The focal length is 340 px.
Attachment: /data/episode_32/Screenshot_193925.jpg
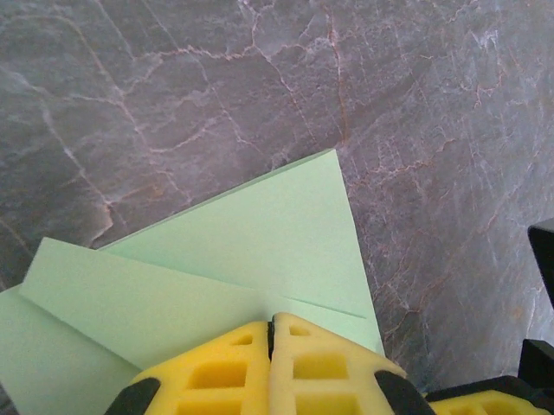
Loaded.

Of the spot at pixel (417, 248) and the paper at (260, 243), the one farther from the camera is the spot at pixel (417, 248).
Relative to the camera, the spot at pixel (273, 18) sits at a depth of 9.7 cm.
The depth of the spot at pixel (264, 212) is 9.3 cm.
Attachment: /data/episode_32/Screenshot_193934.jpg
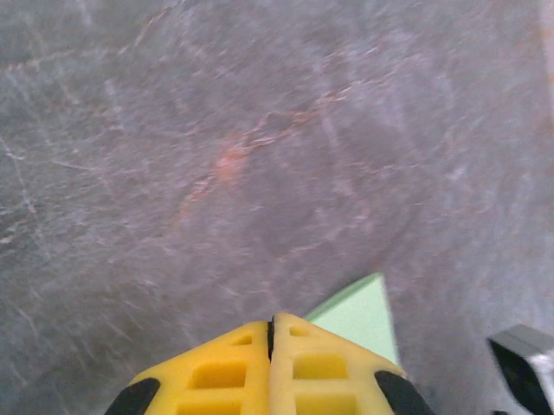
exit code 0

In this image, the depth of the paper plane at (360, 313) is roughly 16.6 cm.
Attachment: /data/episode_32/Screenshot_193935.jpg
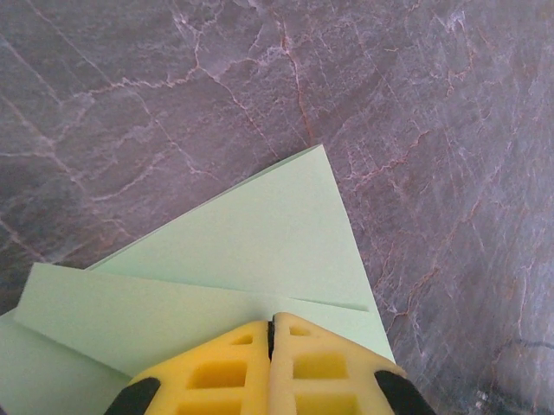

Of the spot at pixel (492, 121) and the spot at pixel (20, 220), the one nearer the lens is the spot at pixel (20, 220).
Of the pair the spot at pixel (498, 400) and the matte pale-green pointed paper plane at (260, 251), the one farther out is the spot at pixel (498, 400).
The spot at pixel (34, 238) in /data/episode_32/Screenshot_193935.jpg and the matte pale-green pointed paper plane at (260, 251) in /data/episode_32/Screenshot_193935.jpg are 5.2 cm apart.
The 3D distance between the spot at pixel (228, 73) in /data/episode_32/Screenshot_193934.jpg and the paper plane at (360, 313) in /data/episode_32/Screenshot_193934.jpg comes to 12.5 cm.
